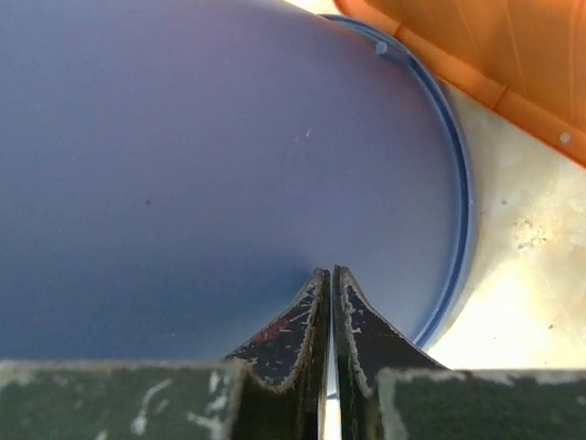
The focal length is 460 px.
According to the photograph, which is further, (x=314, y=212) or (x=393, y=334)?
(x=314, y=212)

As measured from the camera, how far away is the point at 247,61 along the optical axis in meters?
0.129

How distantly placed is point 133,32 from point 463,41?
16.5 cm

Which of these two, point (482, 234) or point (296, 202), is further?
point (482, 234)

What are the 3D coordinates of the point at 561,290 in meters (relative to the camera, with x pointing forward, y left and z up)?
(0.213, -0.132, -0.035)

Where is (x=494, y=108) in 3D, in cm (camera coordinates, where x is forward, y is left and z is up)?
(23.2, -10.6, 5.9)

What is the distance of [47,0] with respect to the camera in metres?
0.103

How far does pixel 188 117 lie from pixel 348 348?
70mm

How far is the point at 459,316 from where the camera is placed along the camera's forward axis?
0.244m

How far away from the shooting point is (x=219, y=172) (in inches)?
4.86

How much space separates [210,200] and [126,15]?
4.8cm

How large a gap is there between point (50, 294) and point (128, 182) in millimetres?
30

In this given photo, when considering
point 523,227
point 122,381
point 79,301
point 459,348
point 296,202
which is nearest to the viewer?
point 122,381

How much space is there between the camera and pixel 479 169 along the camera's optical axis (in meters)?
0.240

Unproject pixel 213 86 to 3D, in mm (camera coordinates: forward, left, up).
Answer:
(122, 20, 35)

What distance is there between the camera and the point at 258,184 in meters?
0.130

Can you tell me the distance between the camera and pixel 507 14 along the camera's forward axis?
0.520 ft

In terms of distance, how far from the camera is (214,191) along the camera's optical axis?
123 millimetres

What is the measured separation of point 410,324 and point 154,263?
0.427 ft

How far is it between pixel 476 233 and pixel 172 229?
176 mm

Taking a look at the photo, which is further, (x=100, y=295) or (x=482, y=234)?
(x=482, y=234)

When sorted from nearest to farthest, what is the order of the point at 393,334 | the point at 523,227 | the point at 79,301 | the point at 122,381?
the point at 122,381, the point at 393,334, the point at 79,301, the point at 523,227

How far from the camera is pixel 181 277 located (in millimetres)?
123
